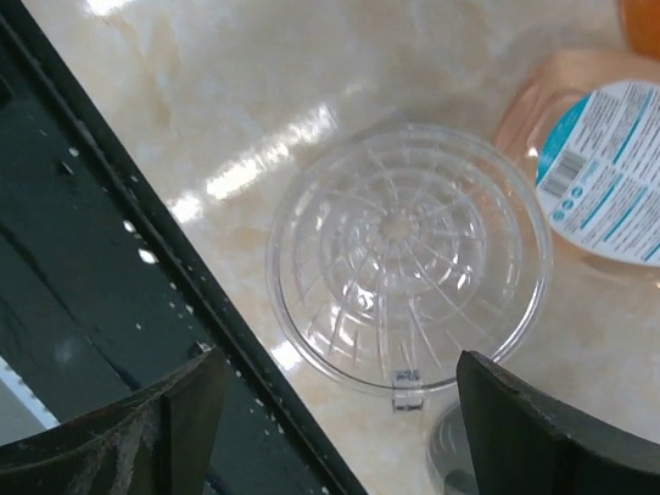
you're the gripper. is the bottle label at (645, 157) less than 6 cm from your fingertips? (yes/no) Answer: No.
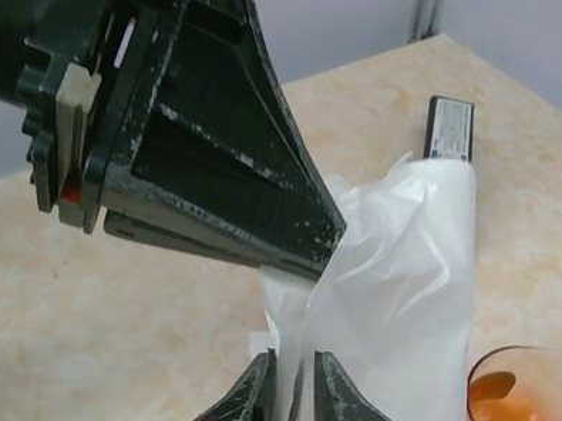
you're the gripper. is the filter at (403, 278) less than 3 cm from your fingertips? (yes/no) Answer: No.
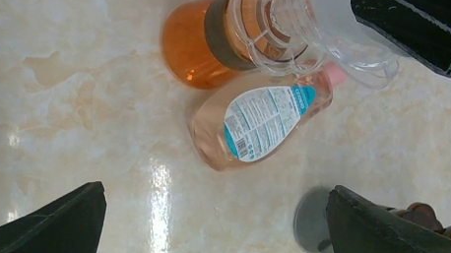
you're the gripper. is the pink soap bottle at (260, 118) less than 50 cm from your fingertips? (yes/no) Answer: Yes.
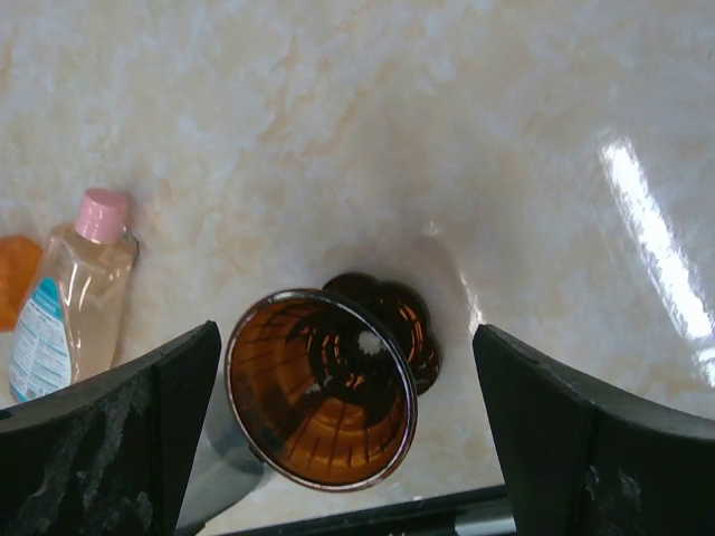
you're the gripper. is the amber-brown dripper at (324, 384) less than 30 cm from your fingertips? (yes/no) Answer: Yes.
